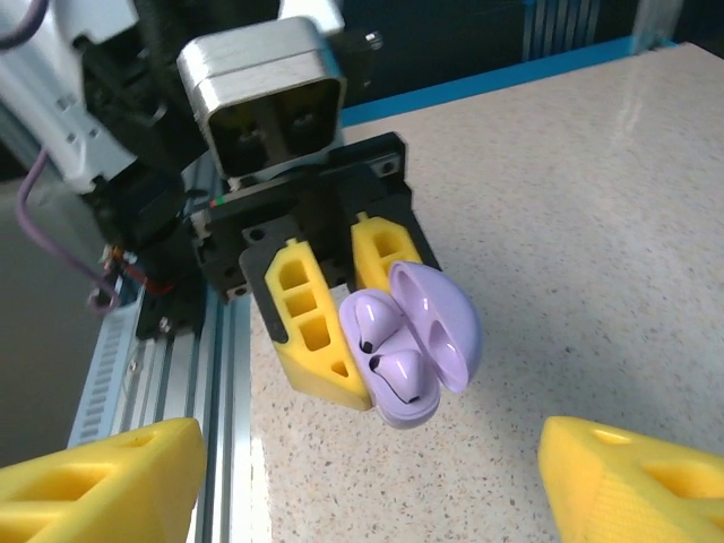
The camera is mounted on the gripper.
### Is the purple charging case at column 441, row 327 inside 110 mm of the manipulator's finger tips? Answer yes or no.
yes

